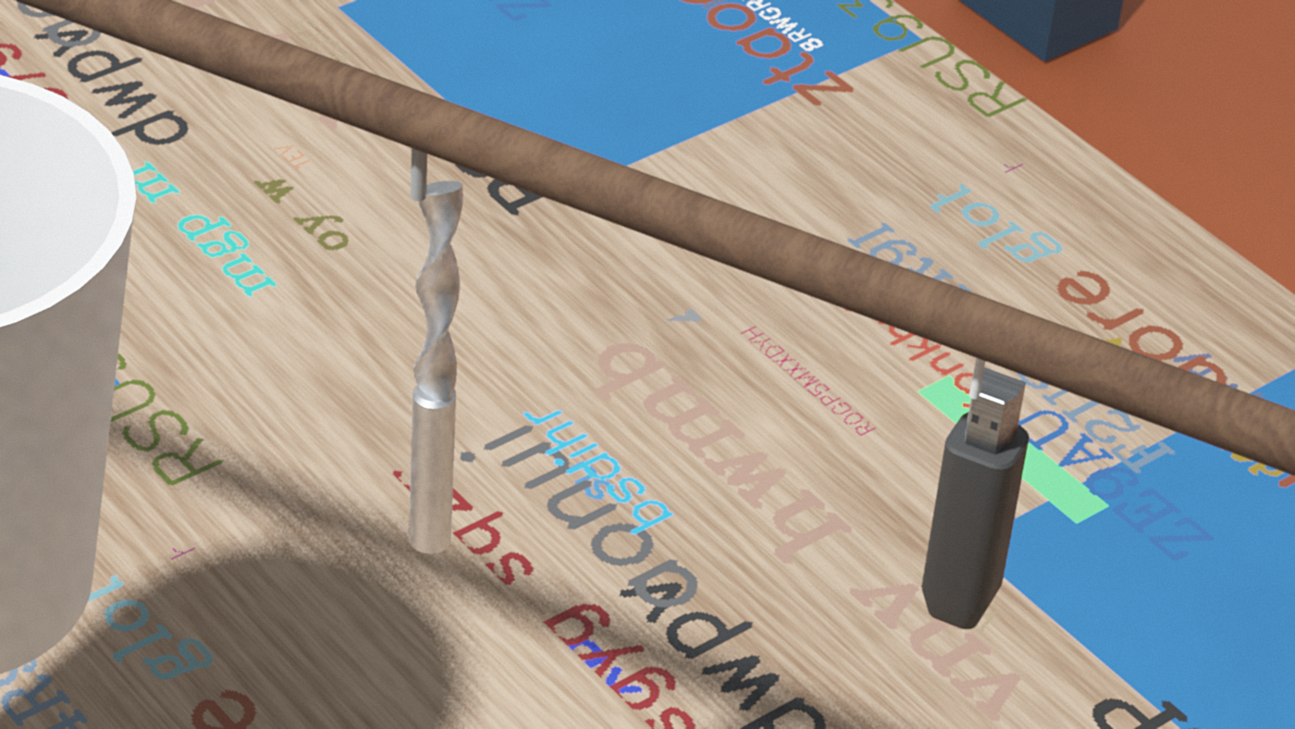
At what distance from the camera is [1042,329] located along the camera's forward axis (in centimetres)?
56.2

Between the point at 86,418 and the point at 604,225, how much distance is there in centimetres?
29.6

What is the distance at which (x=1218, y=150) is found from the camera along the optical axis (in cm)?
218.4

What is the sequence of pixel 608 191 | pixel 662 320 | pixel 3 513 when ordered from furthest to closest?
pixel 662 320 → pixel 3 513 → pixel 608 191

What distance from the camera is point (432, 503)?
66.0cm

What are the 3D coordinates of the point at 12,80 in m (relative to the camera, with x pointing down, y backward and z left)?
(-0.055, -0.655, 0.123)

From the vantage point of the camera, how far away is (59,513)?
651 millimetres

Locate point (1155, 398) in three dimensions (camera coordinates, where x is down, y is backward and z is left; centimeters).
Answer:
(0.6, -55.4, -8.4)

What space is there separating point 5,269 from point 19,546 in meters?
0.062

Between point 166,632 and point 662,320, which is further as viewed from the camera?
point 662,320

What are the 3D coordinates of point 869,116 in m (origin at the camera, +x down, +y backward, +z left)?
(-0.071, -0.963, -0.064)

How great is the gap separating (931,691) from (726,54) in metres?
0.256

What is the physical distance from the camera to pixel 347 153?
3.065ft

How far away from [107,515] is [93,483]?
0.161 meters

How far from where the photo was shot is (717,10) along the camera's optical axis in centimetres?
99.7

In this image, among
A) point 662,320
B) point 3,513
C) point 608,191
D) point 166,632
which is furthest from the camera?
point 662,320

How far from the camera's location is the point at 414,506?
0.663 m

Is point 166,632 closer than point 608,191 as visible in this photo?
No

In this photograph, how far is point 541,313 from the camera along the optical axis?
0.887 metres

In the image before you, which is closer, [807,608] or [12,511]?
[12,511]

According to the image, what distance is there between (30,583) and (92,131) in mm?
89

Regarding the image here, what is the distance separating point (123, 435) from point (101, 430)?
0.191 m

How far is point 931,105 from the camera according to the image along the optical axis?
96.9 cm
